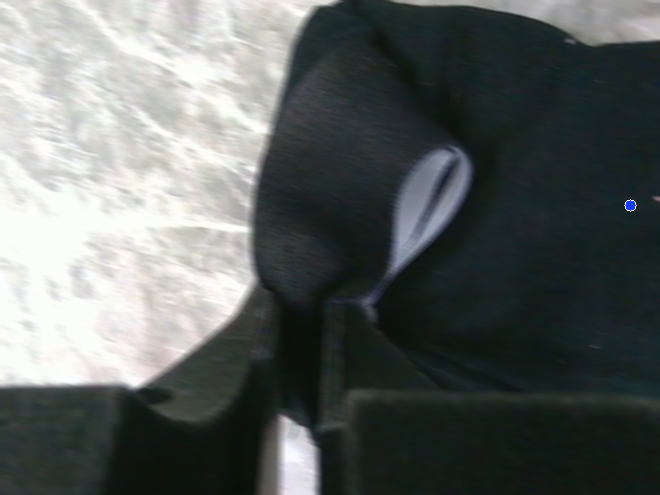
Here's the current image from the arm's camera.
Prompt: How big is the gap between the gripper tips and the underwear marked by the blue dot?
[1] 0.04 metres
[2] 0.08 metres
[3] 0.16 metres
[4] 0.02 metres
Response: 2

